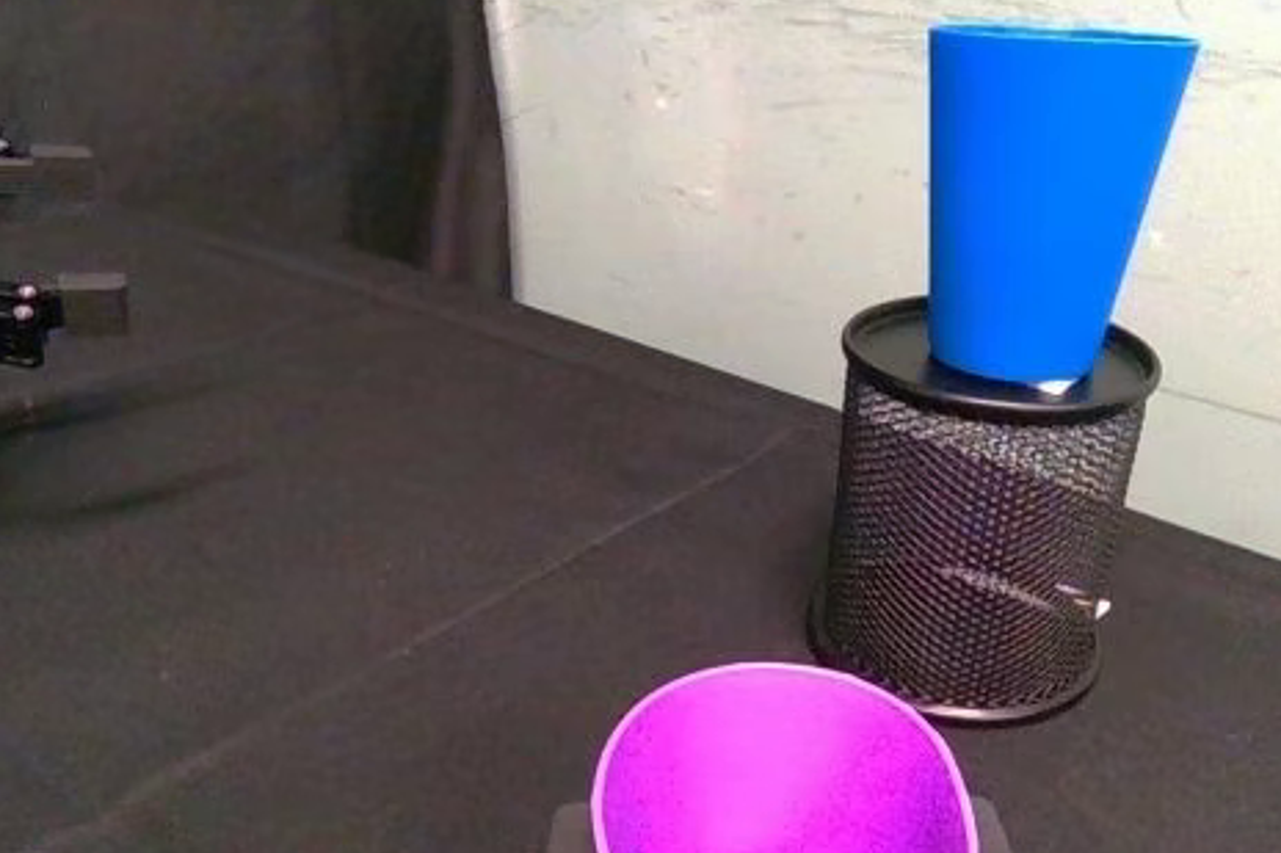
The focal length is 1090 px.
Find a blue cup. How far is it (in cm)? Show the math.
Pixel: (1047, 120)
Endpoints: (1060, 380), (1064, 32)
Size in pixels = sqrt((1064 - 1060)**2 + (380 - 32)**2) = 348 px
Real size ~ 8.4 cm
Depth = focal length * real size / size in pixels = 1090 * 8.4 / 348 = 26.3 cm
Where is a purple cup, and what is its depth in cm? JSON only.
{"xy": [785, 829], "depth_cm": 17.1}
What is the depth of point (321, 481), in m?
0.425
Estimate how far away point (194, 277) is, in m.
0.654
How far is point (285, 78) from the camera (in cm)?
84.2
